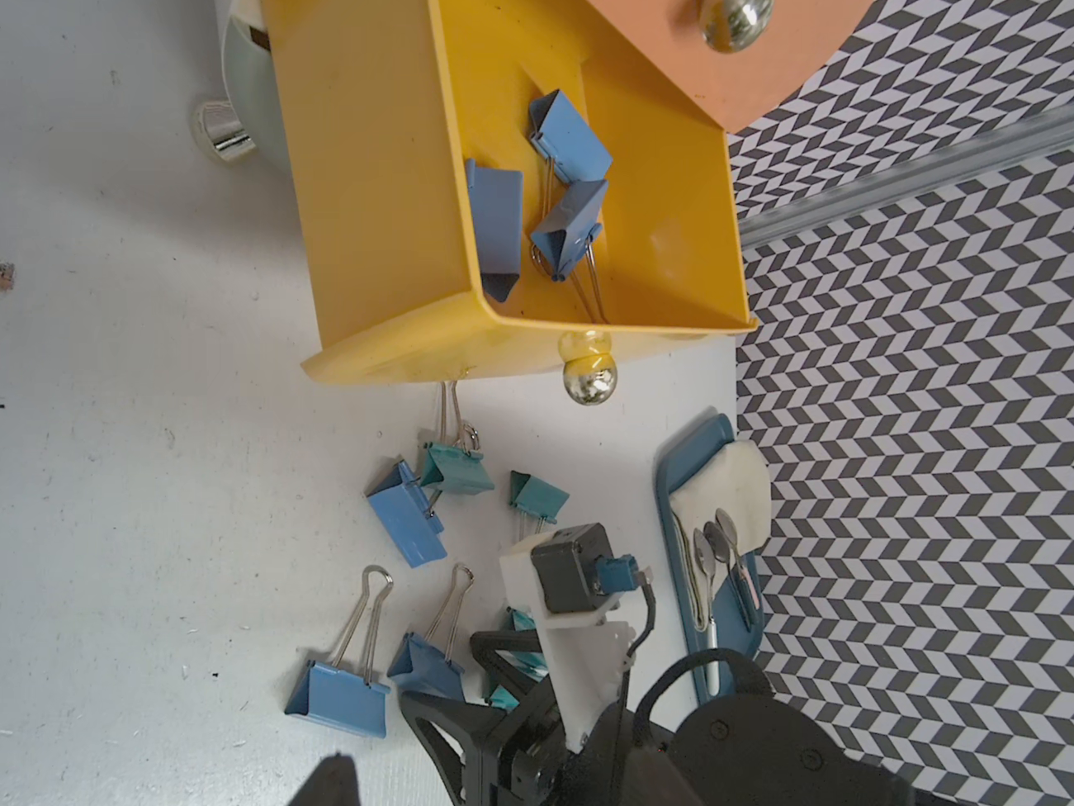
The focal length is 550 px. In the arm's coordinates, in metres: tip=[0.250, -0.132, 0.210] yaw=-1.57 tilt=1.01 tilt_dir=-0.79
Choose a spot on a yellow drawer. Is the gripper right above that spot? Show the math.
Yellow drawer: pixel (427, 26)
Going straight down, the gripper lands at: (107, 644)
Error right in the image ≈ 0.003 m
Error up in the image ≈ 0.150 m
Image right, in the arm's axes = (cos(yaw), sin(yaw)) = (cos(-1.57), sin(-1.57)) = (0.001, -1.000)
Image up, in the arm's axes = (-sin(yaw), cos(yaw)) = (1.000, 0.001)
Move = error right · image right + error up · image up = 0.003 · (0.001, -1.000) + 0.150 · (1.000, 0.001) = (0.150, -0.003) m
Target = tip + move = (0.250, -0.132) + (0.150, -0.003) = (0.400, -0.135) m
Distance to move = √(0.150² + (-0.003)²) = 0.150 m
Lined up (within 0.02 m)? 0.150 ≥ 0.02, so no
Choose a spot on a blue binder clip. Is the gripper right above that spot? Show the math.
Blue binder clip: pixel (338, 696)
Going straight down, the gripper lands at: (107, 644)
Error right in the image ≈ 0.106 m
Error up in the image ≈ -0.035 m
Image right, in the arm's axes = (cos(yaw), sin(yaw)) = (cos(-1.57), sin(-1.57)) = (0.001, -1.000)
Image up, in the arm's axes = (-sin(yaw), cos(yaw)) = (1.000, 0.001)
Move = error right · image right + error up · image up = 0.106 · (0.001, -1.000) + (-0.035) · (1.000, 0.001) = (-0.035, -0.106) m
Target = tip + move = (0.250, -0.132) + (-0.035, -0.106) = (0.215, -0.238) m
Distance to move = √((-0.035)² + (-0.106)²) = 0.112 m
Lined up (within 0.02 m)? 0.112 ≥ 0.02, so no
